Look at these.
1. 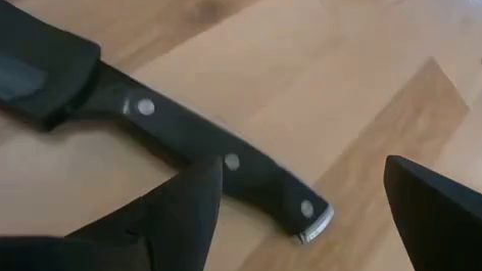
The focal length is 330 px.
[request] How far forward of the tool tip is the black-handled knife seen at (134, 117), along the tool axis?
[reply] 13 mm.
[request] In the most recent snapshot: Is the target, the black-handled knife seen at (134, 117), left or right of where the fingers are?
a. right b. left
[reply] b. left
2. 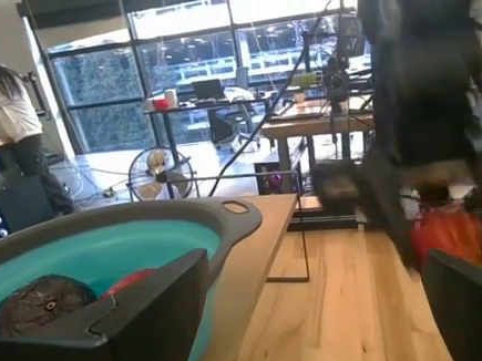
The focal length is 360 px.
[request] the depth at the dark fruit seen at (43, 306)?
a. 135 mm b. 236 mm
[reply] b. 236 mm
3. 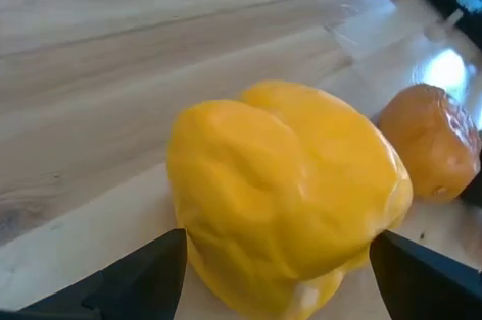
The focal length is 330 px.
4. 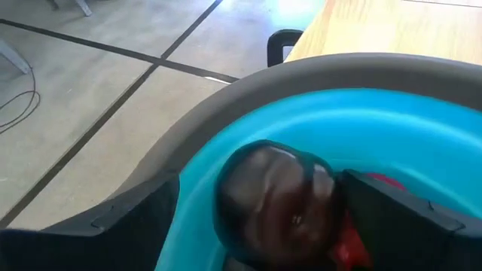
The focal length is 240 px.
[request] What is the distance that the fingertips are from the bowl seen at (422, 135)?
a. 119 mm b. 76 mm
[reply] b. 76 mm
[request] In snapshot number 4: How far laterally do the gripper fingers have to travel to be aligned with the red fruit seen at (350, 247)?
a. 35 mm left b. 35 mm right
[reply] b. 35 mm right
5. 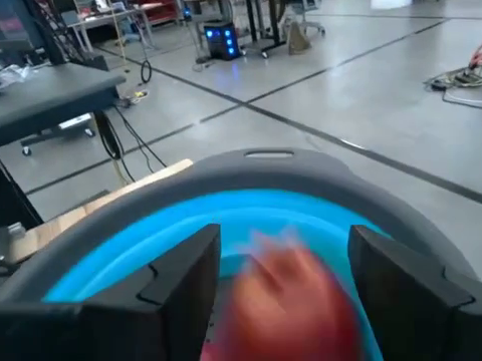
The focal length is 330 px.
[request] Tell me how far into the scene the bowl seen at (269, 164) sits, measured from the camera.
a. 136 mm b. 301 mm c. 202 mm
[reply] c. 202 mm
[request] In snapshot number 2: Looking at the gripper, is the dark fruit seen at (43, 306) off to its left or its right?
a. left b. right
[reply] a. left
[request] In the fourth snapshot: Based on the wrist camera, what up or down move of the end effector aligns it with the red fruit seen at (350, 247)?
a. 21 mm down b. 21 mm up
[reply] a. 21 mm down
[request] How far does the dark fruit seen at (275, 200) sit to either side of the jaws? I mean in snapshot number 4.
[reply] 3 mm right.
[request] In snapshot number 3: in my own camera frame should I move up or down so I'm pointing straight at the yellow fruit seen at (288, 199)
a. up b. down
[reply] a. up
